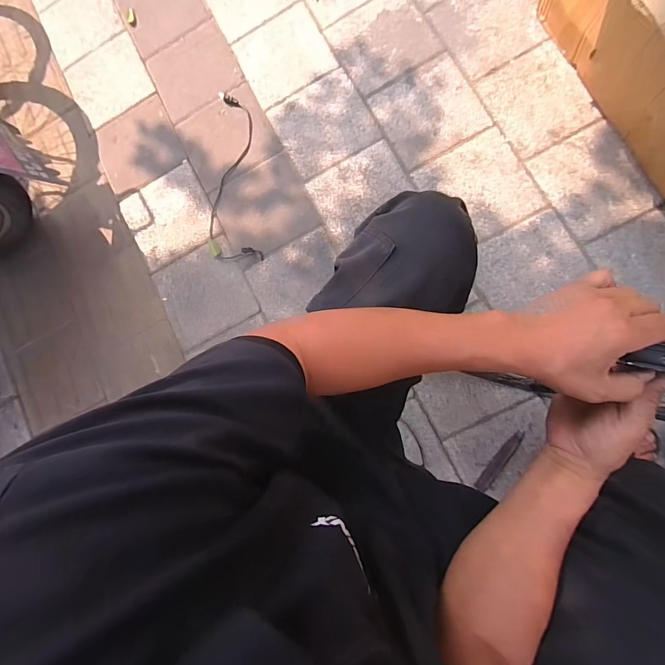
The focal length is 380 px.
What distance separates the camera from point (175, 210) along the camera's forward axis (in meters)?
1.069

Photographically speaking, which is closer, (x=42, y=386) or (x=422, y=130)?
(x=422, y=130)

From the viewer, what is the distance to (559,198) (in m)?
0.903

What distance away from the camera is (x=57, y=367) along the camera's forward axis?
1078 mm

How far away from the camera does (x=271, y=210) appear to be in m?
1.029

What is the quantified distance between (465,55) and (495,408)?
88.7 cm

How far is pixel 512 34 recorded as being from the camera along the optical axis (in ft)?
3.108

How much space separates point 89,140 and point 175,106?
0.932ft

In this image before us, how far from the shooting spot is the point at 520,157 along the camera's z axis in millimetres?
930

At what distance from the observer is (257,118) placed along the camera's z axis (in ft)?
3.461

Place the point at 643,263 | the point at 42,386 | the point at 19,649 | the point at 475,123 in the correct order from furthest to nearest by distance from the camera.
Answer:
1. the point at 42,386
2. the point at 475,123
3. the point at 643,263
4. the point at 19,649

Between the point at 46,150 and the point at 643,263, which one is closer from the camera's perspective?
the point at 643,263

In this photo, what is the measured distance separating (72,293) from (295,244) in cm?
66.6

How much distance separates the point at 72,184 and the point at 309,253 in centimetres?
74.9

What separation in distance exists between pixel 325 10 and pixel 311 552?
51.54 inches

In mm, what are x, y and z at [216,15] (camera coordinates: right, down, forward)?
(-336, -916, 1105)

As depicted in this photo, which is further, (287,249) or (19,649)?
(287,249)

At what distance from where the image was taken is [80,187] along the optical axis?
44.04 inches

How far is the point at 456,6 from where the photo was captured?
3.232 ft

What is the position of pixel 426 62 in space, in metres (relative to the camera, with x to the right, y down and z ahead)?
(0.244, -0.701, 0.991)

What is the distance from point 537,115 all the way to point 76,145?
128.2cm

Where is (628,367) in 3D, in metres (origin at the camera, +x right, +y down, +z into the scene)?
(0.276, 0.033, 0.356)

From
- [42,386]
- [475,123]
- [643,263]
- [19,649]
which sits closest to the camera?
[19,649]
